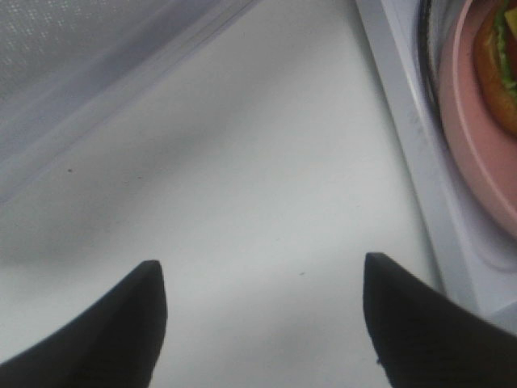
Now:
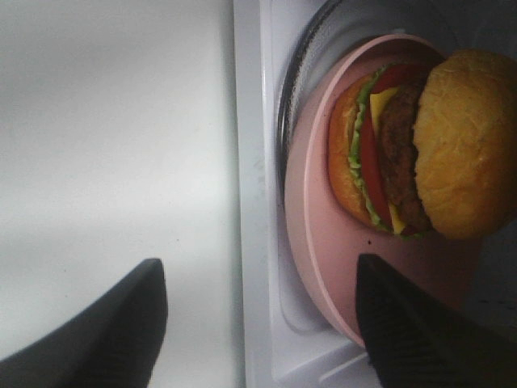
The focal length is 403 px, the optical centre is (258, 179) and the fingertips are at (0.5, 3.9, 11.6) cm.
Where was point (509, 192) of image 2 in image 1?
out of view
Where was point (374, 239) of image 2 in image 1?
out of view
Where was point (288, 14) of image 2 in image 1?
out of view
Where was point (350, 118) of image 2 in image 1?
[492, 44]
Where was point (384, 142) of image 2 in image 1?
out of view
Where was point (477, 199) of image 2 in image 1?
out of view
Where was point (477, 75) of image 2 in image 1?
out of view
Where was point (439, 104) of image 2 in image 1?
out of view
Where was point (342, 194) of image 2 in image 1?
[507, 119]
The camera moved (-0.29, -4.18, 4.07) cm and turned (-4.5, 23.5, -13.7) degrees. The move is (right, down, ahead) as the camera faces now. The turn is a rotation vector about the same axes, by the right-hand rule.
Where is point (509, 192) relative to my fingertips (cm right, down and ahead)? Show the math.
In image 1: out of view, so can't triangulate
Depth by eye ≈ 19.2 cm
Right of the camera ≈ 11.8 cm
Down from the camera ≈ 0.6 cm
From the fingertips = (right, down, depth) - fingertips = (11.8, 0.6, 19.2) - (0.5, 3.9, 11.6) = (11.3, -3.3, 7.6) cm
Is that point where the fingertips would close? no
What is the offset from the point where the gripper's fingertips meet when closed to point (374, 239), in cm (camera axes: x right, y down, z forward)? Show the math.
In image 1: out of view, so can't triangulate
Depth by eye ≈ 27.5 cm
Right of the camera = (x - centre x) · depth / focal length = (374 - 258) · 27.5 / 403 = 7.9 cm
Down from the camera = (y - centre y) · depth / focal length = (239 - 179) · 27.5 / 403 = 4.1 cm
From the fingertips = (right, down, depth) - fingertips = (7.9, 4.1, 27.5) - (0.5, 3.9, 11.6) = (7.4, 0.2, 15.9) cm
Is that point where the fingertips would close? no
